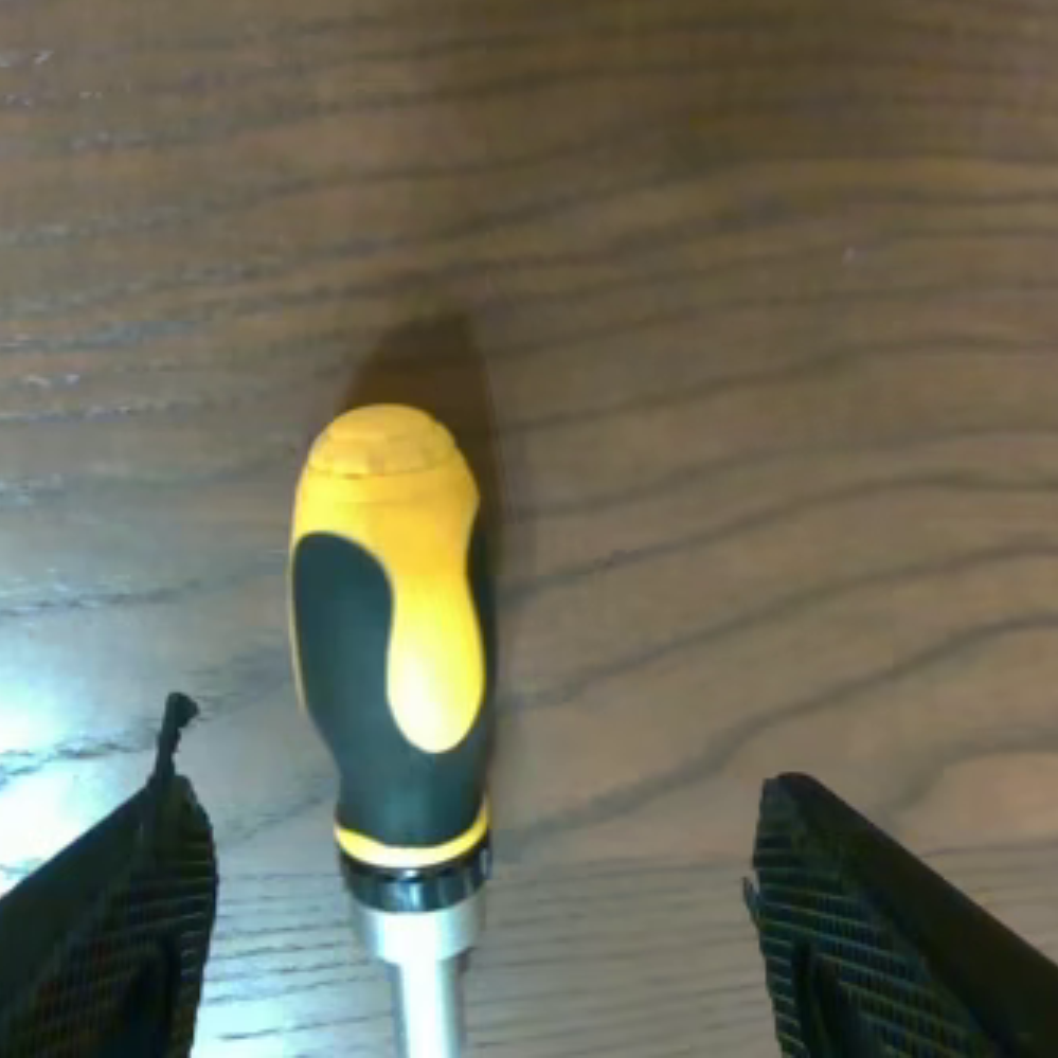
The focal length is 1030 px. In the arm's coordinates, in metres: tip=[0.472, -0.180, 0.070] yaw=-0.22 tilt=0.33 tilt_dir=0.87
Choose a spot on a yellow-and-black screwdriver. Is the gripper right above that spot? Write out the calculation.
Yellow-and-black screwdriver: at (392, 595)
Going straight down, the gripper lands at: (423, 688)
Offset right in the picture: about -0.004 m
Offset up in the picture: about 0.013 m
Picture right, in the arm's axes = (cos(yaw), sin(yaw)) = (cos(-0.22), sin(-0.22)) = (0.976, -0.218)
Picture up, in the arm's axes = (-sin(yaw), cos(yaw)) = (0.218, 0.976)
Move = offset right * picture right + offset up * picture up = -0.004 * (0.976, -0.218) + 0.013 * (0.218, 0.976) = (-0.001, 0.014) m
Target = tip + move = (0.472, -0.180) + (-0.001, 0.014) = (0.471, -0.166) m
Length of the move = sqrt((-0.001)^2 + 0.014^2) = 0.014 m
Lined up (within 0.02 m)? 0.014 < 0.02, so yes
